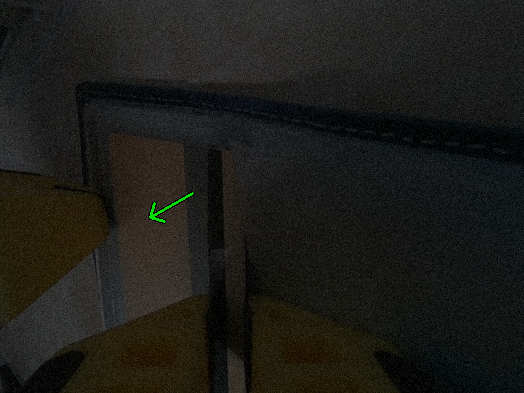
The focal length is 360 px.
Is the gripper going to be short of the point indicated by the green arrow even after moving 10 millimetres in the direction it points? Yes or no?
Yes
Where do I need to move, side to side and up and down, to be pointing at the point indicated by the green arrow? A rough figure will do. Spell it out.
Twenty-five millimetres to the left and twelve millimetres up
